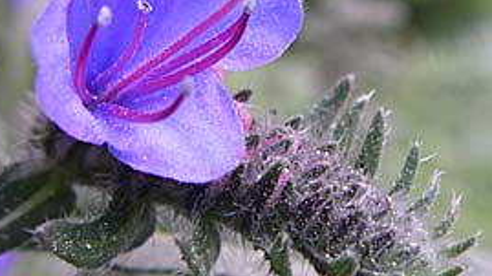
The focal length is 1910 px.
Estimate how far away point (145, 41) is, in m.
0.113
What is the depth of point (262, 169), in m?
0.108
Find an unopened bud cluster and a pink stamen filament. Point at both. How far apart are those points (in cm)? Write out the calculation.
Unopened bud cluster: pixel (302, 200), depth ≈ 10.7 cm
Pink stamen filament: pixel (178, 42), depth ≈ 11.2 cm
Difference in the image plane ≈ 1.1 cm
Depth difference = 11.2 - 10.7 = 0.5 cm
Distance = √(difference in the image plane² + depth difference²) = √(1.1² + 0.5²) = 1.2 cm
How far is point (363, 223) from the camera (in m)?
0.107
